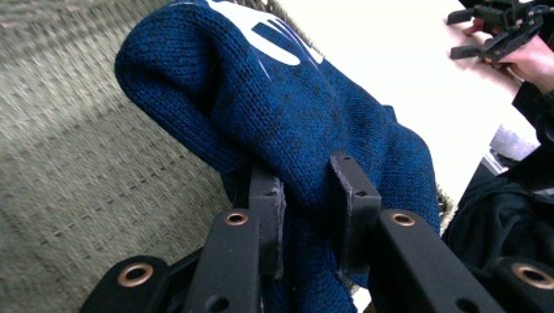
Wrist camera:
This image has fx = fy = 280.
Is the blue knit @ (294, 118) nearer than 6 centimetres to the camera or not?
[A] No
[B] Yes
[A] No
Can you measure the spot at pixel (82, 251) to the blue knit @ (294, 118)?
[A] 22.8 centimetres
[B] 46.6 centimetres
[A] 22.8 centimetres
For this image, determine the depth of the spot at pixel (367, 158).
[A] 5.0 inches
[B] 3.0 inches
[A] 5.0 inches
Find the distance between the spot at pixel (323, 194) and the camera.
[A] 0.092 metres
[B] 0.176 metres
[A] 0.092 metres
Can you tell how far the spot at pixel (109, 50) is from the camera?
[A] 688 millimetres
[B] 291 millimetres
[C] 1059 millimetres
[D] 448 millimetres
[B] 291 millimetres
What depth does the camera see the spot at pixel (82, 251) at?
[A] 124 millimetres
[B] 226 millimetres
[B] 226 millimetres
